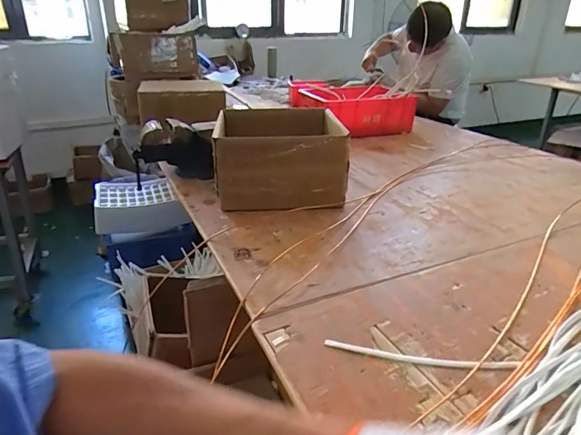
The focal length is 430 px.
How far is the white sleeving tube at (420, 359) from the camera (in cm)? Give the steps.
Edges: (324, 345), (515, 368)
Actual size ≈ 26.2 cm
Apparent size = √((515 - 324)² + (368 - 345)²) = 192 px
Distance from the camera = focal length × actual size / apparent size = 430 × 26.2 / 192 = 58.7 cm
